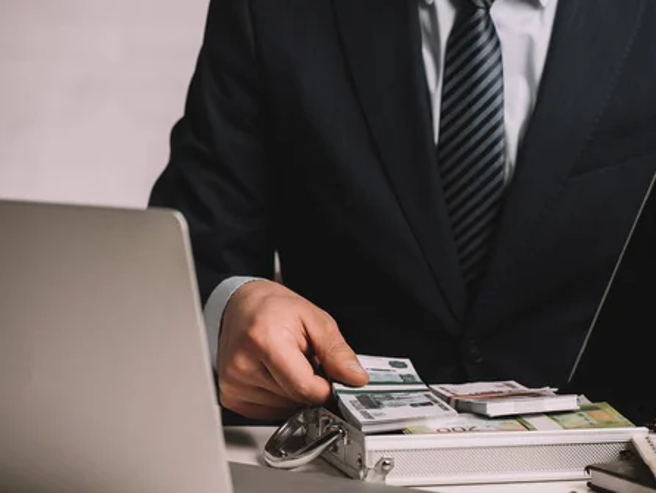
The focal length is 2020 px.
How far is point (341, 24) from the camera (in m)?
2.331
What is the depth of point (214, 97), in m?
2.379
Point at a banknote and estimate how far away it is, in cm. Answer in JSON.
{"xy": [391, 409], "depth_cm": 177.7}
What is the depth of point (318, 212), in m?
2.343
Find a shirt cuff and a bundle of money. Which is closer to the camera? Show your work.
Shirt cuff: at (218, 311), depth ~ 204.5 cm
Bundle of money: at (503, 399), depth ~ 182.0 cm
Compare the depths: 182.0 < 204.5
Answer: bundle of money
